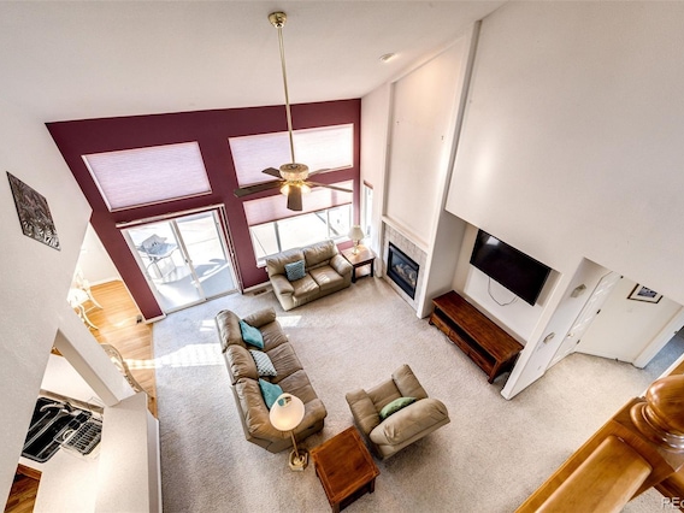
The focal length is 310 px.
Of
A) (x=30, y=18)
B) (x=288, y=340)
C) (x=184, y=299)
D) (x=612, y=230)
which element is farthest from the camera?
(x=184, y=299)

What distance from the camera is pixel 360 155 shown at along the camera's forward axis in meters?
6.27

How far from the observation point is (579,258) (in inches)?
116

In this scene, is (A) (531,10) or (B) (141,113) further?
(B) (141,113)

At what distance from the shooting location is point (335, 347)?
5.21 metres

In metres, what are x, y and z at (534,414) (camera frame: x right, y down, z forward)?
(2.64, 2.17, 4.13)

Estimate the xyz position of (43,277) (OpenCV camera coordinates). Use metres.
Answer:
(-2.45, 0.17, 2.66)

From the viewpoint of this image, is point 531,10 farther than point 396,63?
No

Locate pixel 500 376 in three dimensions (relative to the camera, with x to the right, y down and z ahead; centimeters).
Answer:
(243, 183, 463)

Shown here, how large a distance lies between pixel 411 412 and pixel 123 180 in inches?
197

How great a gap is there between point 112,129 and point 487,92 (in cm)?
470

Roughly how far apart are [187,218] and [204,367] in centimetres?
246

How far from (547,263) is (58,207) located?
538 cm

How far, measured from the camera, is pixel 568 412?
412 cm

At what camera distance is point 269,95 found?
4456mm

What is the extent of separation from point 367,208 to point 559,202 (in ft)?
13.4

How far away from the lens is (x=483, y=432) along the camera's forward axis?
399 cm

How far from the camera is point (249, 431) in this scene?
3445 mm

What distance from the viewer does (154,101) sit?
382 cm

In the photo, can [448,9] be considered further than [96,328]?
No

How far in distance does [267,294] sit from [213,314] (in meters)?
1.07

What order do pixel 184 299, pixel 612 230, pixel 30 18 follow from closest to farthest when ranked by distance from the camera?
1. pixel 30 18
2. pixel 612 230
3. pixel 184 299

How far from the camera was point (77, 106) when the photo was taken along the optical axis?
3507 mm
